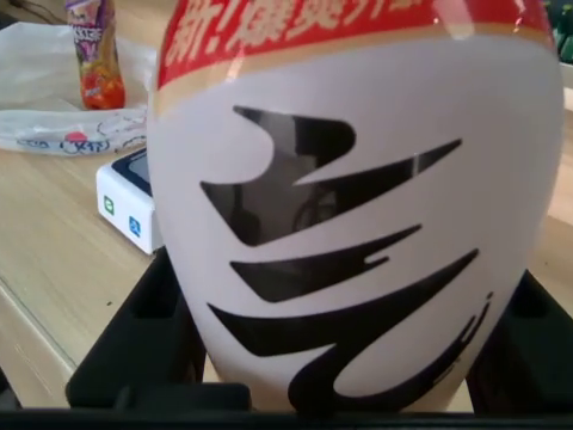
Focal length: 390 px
Prompt: The spot at (289, 369) is how far from the camera?
(1) 70 mm
(2) 100 mm
(3) 142 mm
Response: (1) 70 mm

Prompt: Is the spot at (536, 345) nearer than 150 mm to the camera or not?
(1) Yes
(2) No
Response: (1) Yes

Prompt: The spot at (111, 225) is how far from the camera?
(1) 614 mm
(2) 387 mm
Response: (2) 387 mm

Prompt: What is the direct line distance between the spot at (161, 313) and the spot at (394, 88)?
(1) 36 mm
(2) 67 mm
Response: (2) 67 mm

Prompt: How much distance lies between the spot at (536, 345) and the spot at (432, 264), point to point?
(1) 65 mm
(2) 33 mm
Response: (2) 33 mm

Prompt: Now determine: the spot at (161, 313) or the spot at (86, 394), which is farther from the camera?
(1) the spot at (86, 394)
(2) the spot at (161, 313)
Response: (2) the spot at (161, 313)

Prompt: distance from camera to the spot at (432, 264)?
(1) 130 mm
(2) 88 mm
(3) 59 mm
Response: (3) 59 mm

Prompt: Give me the depth of the spot at (394, 88).
(1) 25 mm
(2) 95 mm
(3) 49 mm
Response: (3) 49 mm

